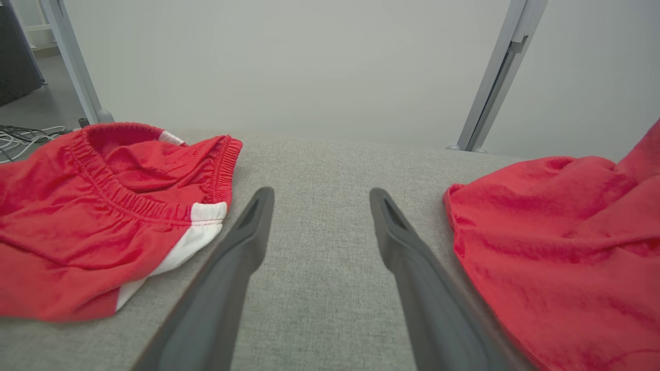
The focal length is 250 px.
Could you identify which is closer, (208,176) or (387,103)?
(208,176)

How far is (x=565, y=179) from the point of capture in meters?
0.22

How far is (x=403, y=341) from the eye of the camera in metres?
0.13

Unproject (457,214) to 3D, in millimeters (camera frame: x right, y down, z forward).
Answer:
(108, 28, 209)

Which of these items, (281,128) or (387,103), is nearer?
(387,103)

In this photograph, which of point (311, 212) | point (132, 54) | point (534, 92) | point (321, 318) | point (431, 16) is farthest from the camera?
point (132, 54)

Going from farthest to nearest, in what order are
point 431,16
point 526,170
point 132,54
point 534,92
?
point 132,54
point 534,92
point 431,16
point 526,170

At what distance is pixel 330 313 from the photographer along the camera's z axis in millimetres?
145

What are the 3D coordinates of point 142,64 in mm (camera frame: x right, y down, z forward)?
(-460, -288, 601)

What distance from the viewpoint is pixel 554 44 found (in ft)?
1.59

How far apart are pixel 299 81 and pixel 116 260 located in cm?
52.8

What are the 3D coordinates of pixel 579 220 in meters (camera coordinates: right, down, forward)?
(0.203, 0.032, 0.195)

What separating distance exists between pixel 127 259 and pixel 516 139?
76.1 centimetres

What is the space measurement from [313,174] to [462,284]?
163mm

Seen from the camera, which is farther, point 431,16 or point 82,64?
point 82,64

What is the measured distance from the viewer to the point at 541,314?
5.45 inches

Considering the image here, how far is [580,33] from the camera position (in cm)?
46.6

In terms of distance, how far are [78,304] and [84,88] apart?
82.2 centimetres

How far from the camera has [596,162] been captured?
0.23 meters

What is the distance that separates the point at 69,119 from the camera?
1114 mm

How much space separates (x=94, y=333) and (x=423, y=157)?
1.084 ft

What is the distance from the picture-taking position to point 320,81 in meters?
0.58

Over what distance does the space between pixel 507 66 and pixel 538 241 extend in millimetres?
520
